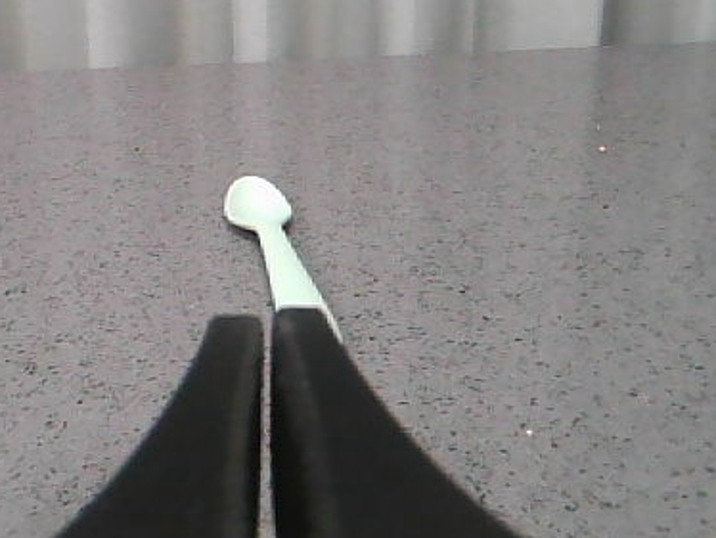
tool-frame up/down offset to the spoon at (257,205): down by 13.1 cm
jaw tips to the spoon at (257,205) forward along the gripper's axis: 31.9 cm
